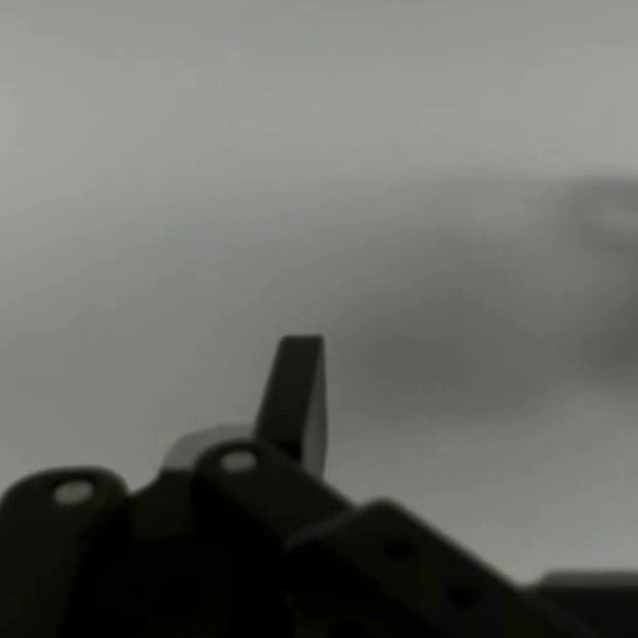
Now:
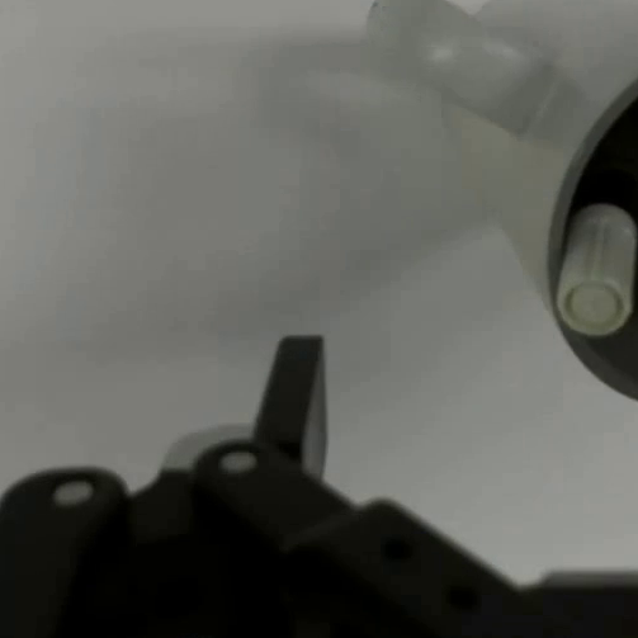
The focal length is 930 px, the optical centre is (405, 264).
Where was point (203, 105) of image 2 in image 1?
[516, 227]
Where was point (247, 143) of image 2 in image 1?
[545, 258]
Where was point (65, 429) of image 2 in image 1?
[371, 473]
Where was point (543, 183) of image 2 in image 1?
out of view
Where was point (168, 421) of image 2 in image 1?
[450, 475]
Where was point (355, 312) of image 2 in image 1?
[612, 400]
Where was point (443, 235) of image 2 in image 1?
out of view
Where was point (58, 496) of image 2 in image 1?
on the gripper
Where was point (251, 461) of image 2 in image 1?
on the gripper
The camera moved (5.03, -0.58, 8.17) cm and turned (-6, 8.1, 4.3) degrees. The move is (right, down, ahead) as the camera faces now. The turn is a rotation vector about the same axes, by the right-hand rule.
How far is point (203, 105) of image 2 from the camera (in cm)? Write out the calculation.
Same point in image 1: (516, 227)
Lens distortion: small
With the camera's turn undone = (516, 227) rotated by (6, -8.1, -4.3) degrees = (378, 126)
Parallax in x = 378 − 203 = 175 px
Pixels from centre = 378 − 405 = -27 px
Depth = (focal length × move right − pixels from centre × move ahead) / parallax = (930 × 5.03 − (-27) × 8.17) / 175 = (4677.9 − (-220.59)) / 175 = 4898.49 / 175 = 28.0 cm
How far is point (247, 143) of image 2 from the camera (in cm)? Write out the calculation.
Same point in image 1: (545, 258)
Lens distortion: small
With the camera's turn undone = (545, 258) rotated by (6, -8.1, -4.3) degrees = (408, 155)
Parallax in x = 408 − 247 = 161 px
Pixels from centre = 408 − 405 = 3 px
Depth = (focal length × move right − pixels from centre × move ahead) / parallax = (930 × 5.03 − 3 × 8.17) / 161 = (4677.9 − 24.51) / 161 = 4653.39 / 161 = 28.9 cm
